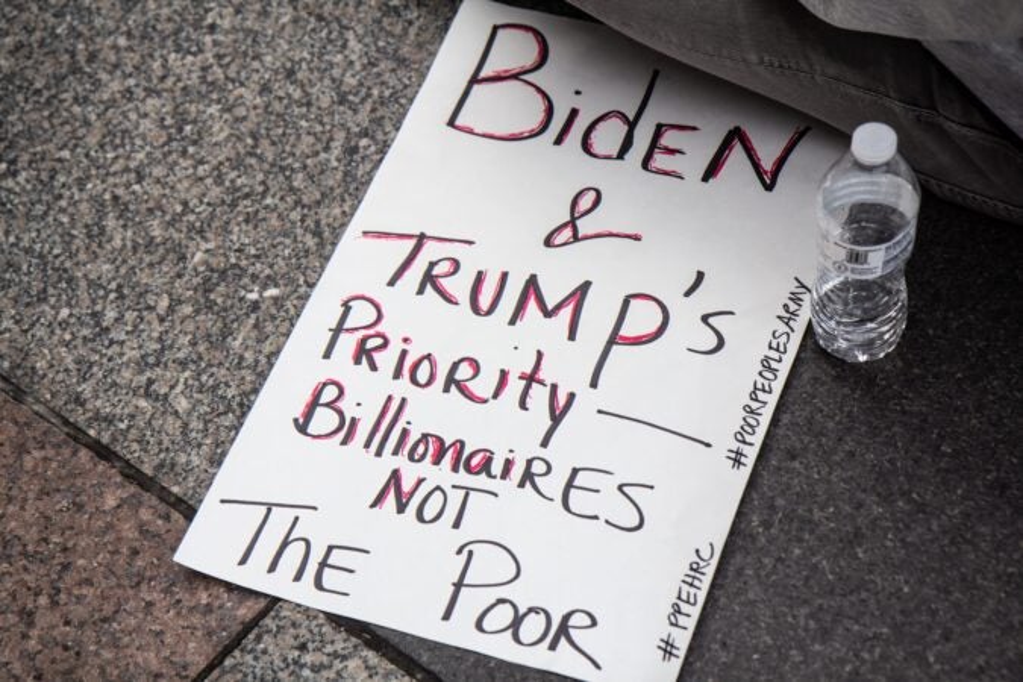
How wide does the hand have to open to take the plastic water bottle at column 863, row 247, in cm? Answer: 6
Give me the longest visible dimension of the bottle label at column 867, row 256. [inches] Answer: 2
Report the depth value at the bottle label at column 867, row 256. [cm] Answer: 123
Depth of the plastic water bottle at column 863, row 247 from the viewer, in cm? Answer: 124
